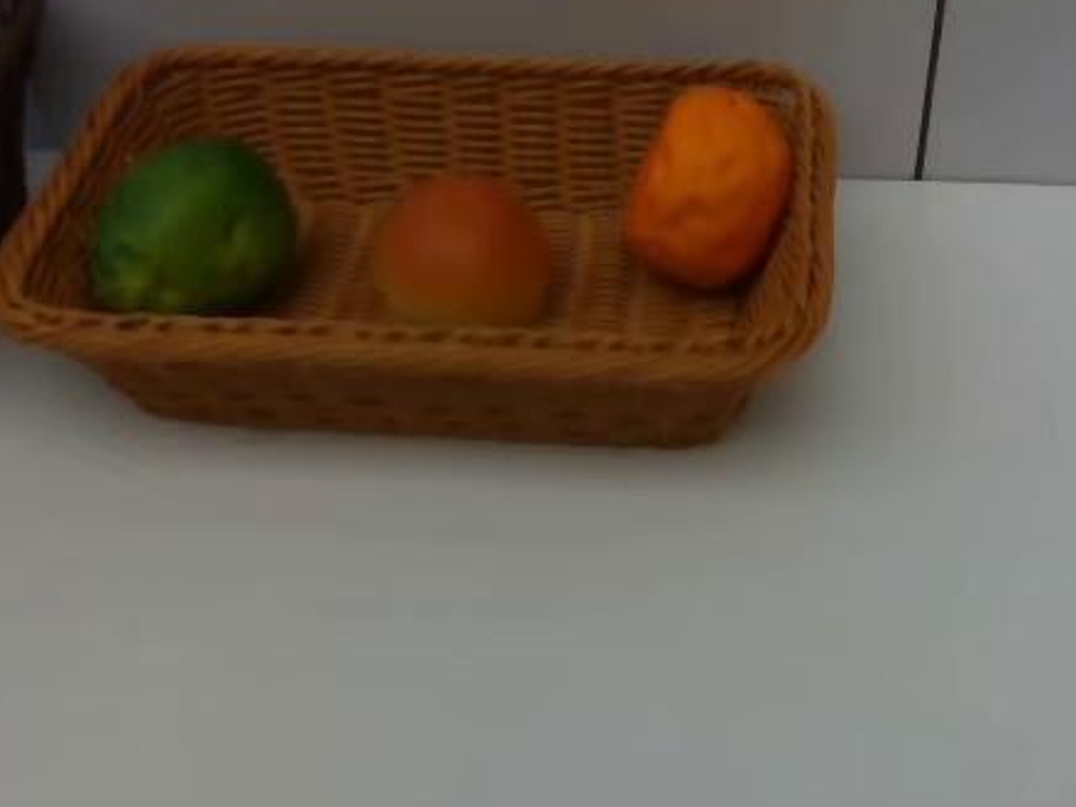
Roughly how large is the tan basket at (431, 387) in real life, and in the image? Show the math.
Actual span ≈ 30.0 cm
Edges: (13, 230), (831, 259)
Span in pixels = √((831 - 13)² + (259 - 230)²) = 819 px
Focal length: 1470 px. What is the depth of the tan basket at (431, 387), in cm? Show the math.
Distance = focal length × actual span / span in pixels = 1470 × 30.0 / 819 = 53.8 cm
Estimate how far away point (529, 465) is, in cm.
55.7
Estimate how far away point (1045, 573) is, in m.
0.512
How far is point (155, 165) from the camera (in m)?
0.559
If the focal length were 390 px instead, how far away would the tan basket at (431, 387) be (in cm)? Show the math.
Distance = focal length × actual span / span in pixels = 390 × 30.0 / 819 = 14.3 cm
